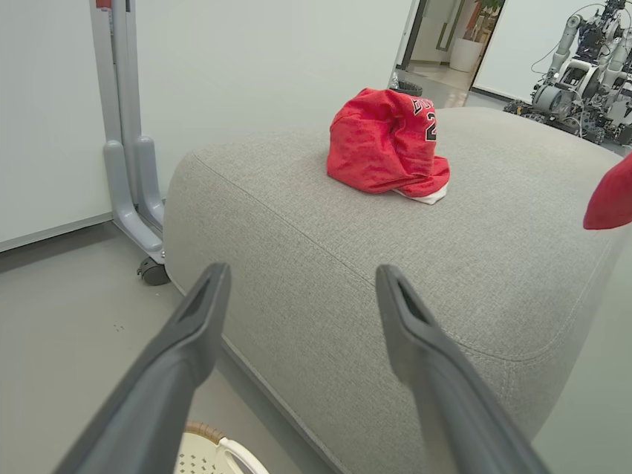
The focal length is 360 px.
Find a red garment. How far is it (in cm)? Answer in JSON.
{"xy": [382, 160], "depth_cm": 39.8}
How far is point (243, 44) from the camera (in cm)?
81.5
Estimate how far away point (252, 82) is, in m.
0.882
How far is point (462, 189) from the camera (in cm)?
46.5
